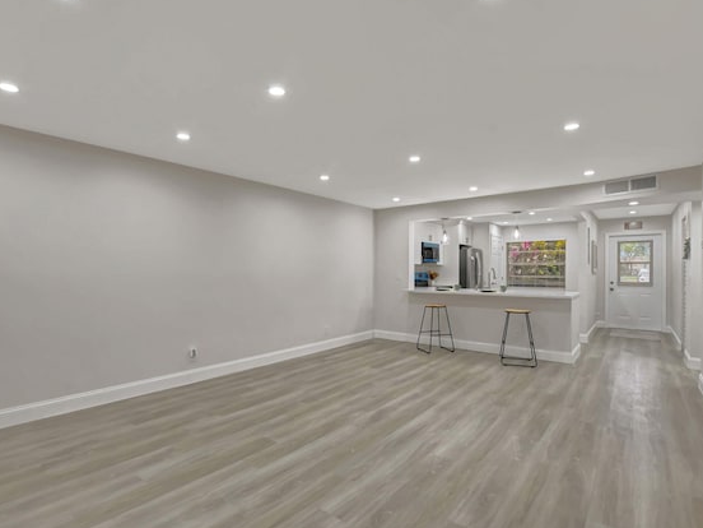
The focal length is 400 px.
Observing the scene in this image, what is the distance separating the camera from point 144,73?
2.49 meters

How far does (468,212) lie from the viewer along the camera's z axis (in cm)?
665

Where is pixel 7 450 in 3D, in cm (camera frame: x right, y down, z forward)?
(-259, 140, 288)

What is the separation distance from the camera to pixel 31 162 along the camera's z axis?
3.47 metres

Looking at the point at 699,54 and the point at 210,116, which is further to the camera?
the point at 210,116

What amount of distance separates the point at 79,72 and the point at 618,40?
3141 mm

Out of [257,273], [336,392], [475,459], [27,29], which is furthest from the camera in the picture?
[257,273]

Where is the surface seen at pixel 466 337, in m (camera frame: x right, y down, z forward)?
(1.92, 1.23, 6.75)

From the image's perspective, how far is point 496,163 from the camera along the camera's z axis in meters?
4.56

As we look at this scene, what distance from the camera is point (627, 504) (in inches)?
93.3

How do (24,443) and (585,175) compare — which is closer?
(24,443)

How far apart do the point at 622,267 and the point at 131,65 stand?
1033 centimetres

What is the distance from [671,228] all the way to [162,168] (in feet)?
32.3

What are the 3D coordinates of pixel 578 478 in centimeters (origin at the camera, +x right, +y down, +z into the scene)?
(147, 139, 264)

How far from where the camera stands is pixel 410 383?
4.74 metres

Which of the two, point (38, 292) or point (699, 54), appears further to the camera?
point (38, 292)

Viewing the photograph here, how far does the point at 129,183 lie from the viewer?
13.6 ft

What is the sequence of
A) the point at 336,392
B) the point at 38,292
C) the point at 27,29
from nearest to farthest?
1. the point at 27,29
2. the point at 38,292
3. the point at 336,392

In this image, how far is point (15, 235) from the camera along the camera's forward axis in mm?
3384

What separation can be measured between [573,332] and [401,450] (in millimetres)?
4242

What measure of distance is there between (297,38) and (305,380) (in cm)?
374

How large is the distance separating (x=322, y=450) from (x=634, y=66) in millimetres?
3232

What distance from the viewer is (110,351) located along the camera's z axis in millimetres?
3970
